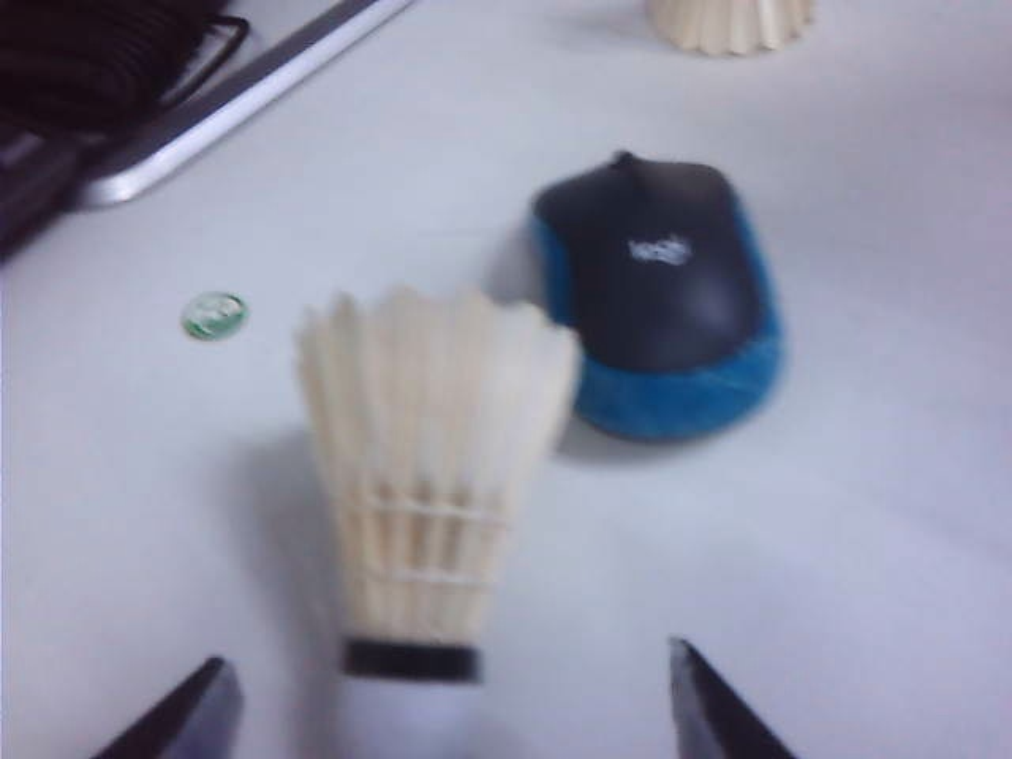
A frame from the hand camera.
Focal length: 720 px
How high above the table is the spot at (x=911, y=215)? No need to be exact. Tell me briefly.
The spot at (x=911, y=215) is 0in above the table.
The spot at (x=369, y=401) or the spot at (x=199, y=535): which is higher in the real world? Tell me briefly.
The one that's higher is the spot at (x=369, y=401).
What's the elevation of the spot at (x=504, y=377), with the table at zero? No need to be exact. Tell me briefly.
Measured up from the table, the spot at (x=504, y=377) is at 2in.
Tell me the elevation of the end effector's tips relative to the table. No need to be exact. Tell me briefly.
The fingertips are 2in off the table.
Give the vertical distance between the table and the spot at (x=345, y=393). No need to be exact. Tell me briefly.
Relative to the table, the height of the spot at (x=345, y=393) is 2in.
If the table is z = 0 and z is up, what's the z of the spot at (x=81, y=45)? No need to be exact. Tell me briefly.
Relative to the table, the height of the spot at (x=81, y=45) is 1in.
